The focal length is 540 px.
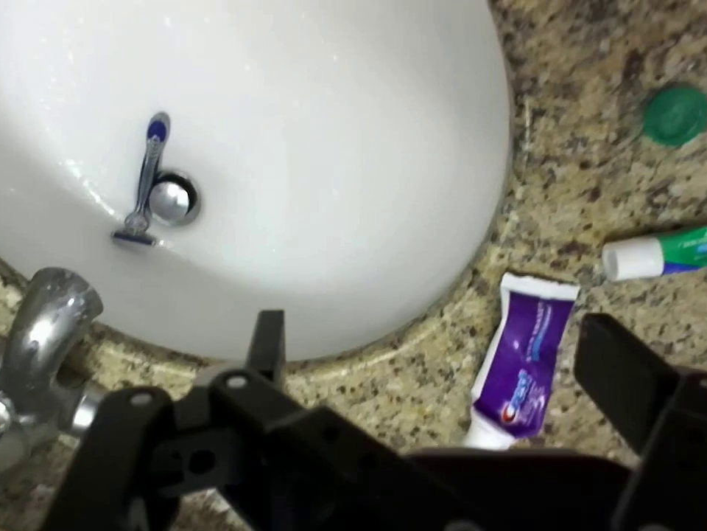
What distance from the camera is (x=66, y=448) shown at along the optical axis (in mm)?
406

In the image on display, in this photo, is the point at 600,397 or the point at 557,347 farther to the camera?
the point at 557,347

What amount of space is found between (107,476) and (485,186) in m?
0.29

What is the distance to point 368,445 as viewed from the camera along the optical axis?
8.9 centimetres

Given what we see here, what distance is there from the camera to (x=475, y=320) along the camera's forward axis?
360mm

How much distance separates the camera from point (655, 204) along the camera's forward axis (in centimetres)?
32.6

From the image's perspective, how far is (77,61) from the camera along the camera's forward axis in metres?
0.40

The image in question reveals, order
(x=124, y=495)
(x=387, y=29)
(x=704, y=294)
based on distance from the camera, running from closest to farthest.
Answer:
(x=124, y=495), (x=387, y=29), (x=704, y=294)

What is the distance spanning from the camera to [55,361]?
12.25 inches

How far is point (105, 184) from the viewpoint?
1.518ft

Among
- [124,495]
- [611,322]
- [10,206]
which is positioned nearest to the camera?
[124,495]

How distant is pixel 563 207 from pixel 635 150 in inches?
1.92

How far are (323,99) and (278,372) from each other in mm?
267

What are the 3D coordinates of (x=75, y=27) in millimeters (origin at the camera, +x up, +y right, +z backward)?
(176, -205, -393)

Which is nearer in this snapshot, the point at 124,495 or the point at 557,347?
the point at 124,495

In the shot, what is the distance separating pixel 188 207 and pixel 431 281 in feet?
0.78

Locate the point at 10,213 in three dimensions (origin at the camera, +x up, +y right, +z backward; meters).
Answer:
(0.038, -0.253, -0.390)

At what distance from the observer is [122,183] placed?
46.7cm

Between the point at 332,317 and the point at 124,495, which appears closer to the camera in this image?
the point at 124,495

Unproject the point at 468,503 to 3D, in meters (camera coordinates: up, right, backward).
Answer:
(-0.033, 0.016, -0.076)

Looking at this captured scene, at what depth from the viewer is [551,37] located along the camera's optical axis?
0.957ft

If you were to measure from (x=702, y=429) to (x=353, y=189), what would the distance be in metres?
0.30

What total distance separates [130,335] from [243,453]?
1.040 feet
